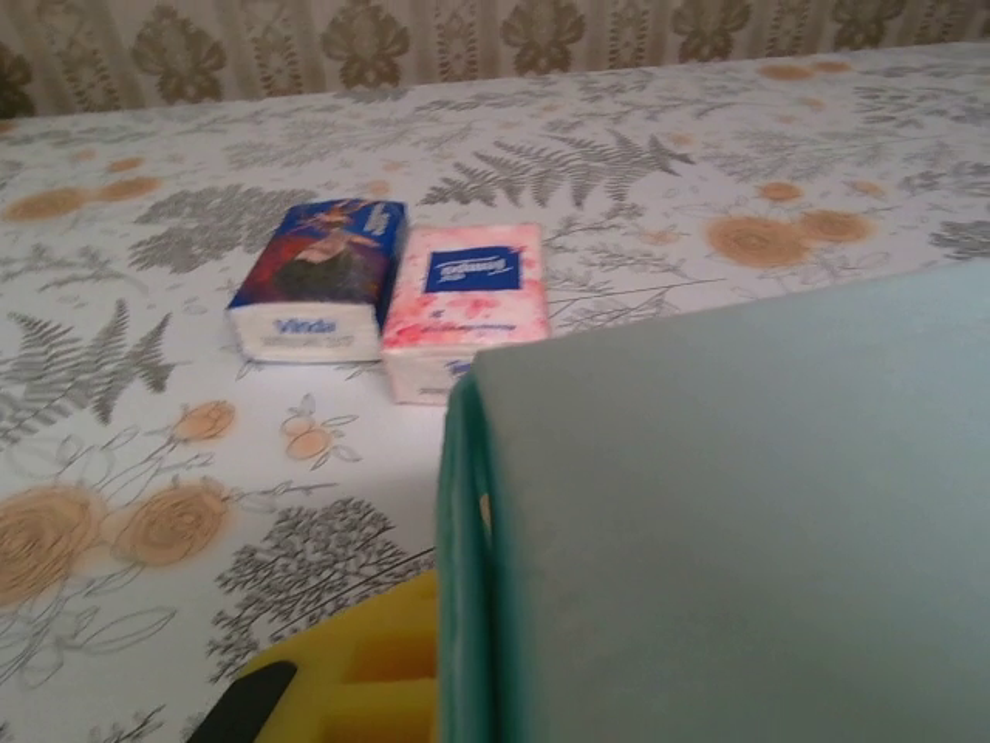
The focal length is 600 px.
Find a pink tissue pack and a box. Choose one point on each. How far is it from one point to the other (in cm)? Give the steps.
Pink tissue pack: at (469, 294), depth ≈ 19.7 cm
Box: at (311, 302), depth ≈ 20.0 cm
Offset in the image plane ≈ 5.3 cm
Depth offset = 20.0 - 19.7 = 0.3 cm
Distance = sqrt(offset in the image plane^2 + depth offset^2) = sqrt(5.3^2 + 0.3^2) = 5.3 cm
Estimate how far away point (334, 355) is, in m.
0.21
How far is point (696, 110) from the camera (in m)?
0.40
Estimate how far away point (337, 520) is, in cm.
16.8
